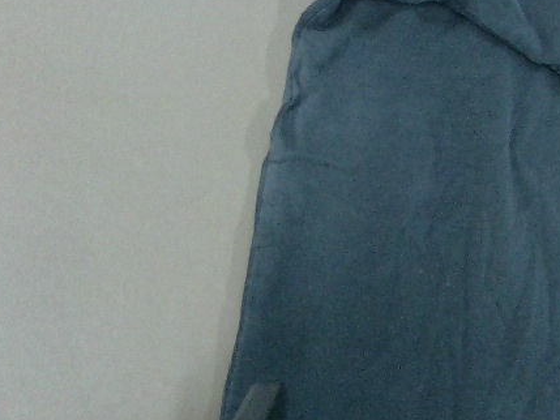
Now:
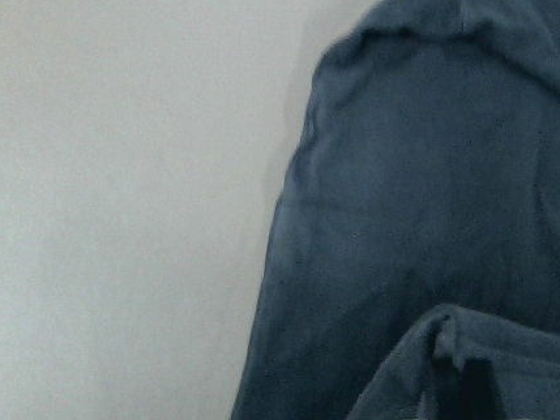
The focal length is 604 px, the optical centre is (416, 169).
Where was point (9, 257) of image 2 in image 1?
out of view
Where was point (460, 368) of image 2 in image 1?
on the gripper
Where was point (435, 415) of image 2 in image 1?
on the gripper
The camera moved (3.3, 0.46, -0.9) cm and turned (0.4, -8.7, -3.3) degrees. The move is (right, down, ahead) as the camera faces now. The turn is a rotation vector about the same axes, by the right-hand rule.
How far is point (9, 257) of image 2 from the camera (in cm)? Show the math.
Same point in image 1: out of view, so can't triangulate
Depth: about 22.0 cm
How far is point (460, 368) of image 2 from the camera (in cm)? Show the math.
Same point in image 1: it moves with the camera, so can't triangulate
Depth: about 14.9 cm
